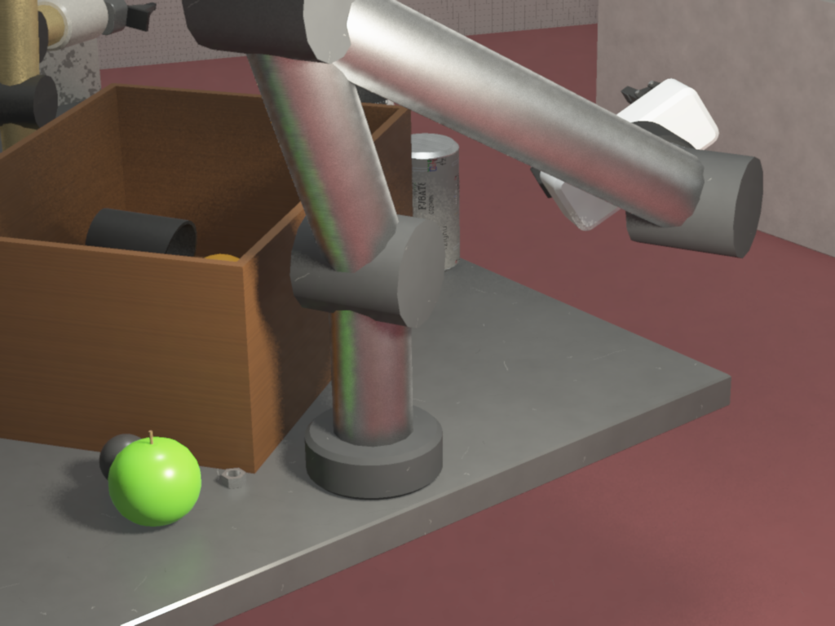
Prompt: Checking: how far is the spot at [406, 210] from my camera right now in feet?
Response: 5.7 ft from the camera.

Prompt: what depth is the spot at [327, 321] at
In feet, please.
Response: 5.1 ft or so.

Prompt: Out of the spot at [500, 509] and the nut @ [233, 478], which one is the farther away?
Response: The spot at [500, 509], it's more distant.

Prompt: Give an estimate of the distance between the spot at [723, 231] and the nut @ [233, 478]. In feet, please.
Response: ~1.4 ft

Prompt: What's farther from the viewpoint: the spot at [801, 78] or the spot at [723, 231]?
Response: The spot at [801, 78] is farther.

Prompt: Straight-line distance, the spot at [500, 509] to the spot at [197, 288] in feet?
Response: Just about 4.5 ft.

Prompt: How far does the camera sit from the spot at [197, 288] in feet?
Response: 4.5 ft from the camera.

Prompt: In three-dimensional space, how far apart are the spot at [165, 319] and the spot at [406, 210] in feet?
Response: About 1.3 ft, straight-line.

